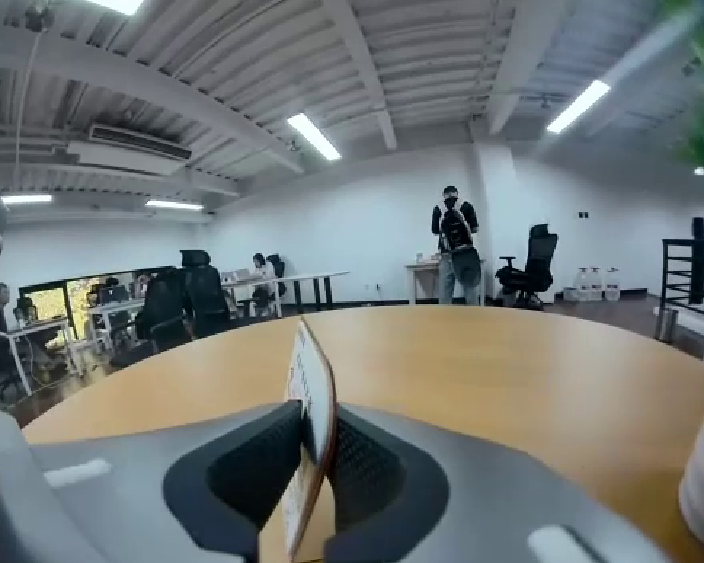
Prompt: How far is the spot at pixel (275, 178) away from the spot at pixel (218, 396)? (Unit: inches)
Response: Looks like 192.4 inches.

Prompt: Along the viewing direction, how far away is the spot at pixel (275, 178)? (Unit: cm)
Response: Roughly 427.9 centimeters.

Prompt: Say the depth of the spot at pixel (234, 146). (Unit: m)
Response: It's about 3.063 meters away.

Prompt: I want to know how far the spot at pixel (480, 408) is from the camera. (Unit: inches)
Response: 8.8 inches from the camera.

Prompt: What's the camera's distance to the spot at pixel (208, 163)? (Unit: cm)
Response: Estimated at 333.2 centimeters.

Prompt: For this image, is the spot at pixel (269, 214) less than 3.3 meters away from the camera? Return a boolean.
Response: false

